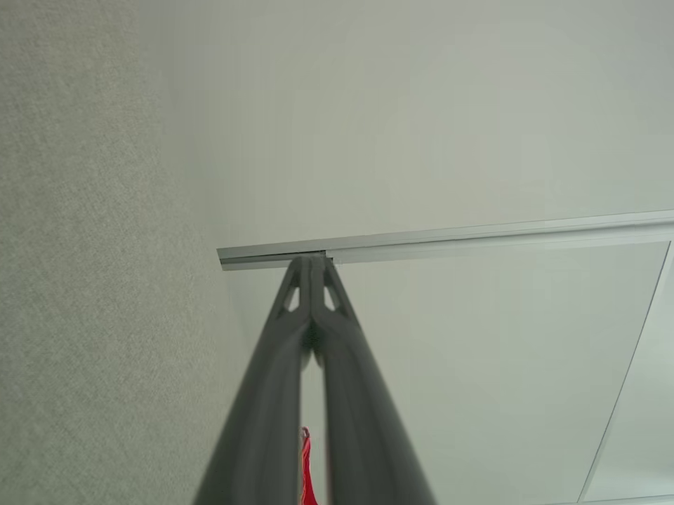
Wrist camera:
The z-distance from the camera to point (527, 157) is six hundred eighty-eight millimetres.
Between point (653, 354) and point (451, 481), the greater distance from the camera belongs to point (451, 481).
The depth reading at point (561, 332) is eight hundred ninety-two millimetres.
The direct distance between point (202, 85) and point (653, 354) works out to one thousand two hundred fourteen millimetres.
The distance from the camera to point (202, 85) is six hundred twelve millimetres.
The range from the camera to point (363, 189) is seven hundred thirteen millimetres.
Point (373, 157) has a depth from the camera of six hundred eighty-two millimetres.
